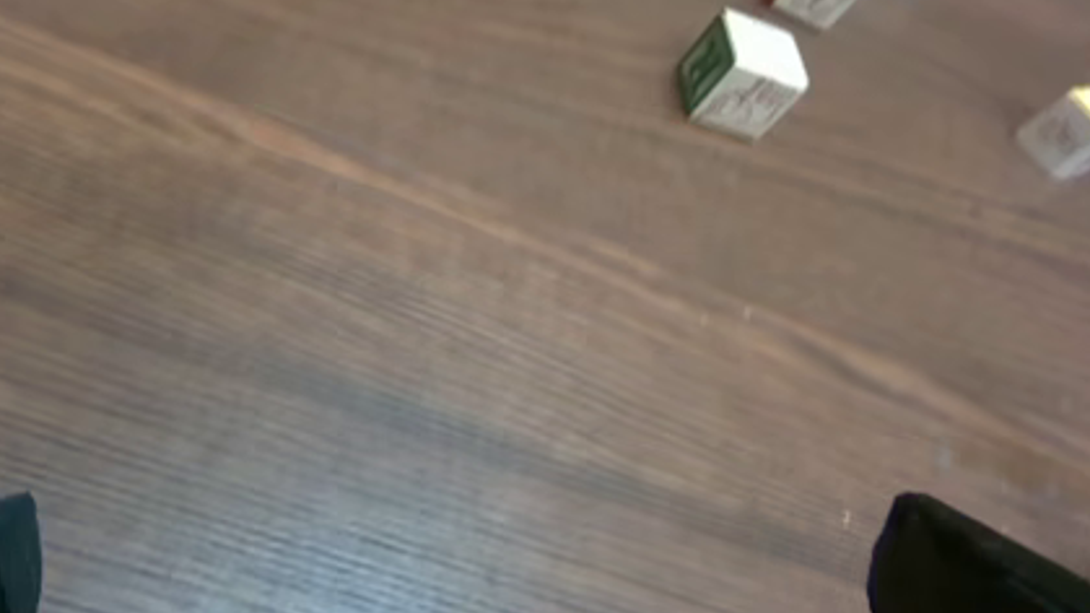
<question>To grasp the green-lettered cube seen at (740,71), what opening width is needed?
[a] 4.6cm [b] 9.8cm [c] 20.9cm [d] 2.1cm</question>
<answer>[a] 4.6cm</answer>
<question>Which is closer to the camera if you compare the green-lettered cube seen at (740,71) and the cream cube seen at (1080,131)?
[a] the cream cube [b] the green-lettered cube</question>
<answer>[b] the green-lettered cube</answer>
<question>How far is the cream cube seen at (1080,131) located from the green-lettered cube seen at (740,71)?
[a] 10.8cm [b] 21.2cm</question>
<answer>[b] 21.2cm</answer>
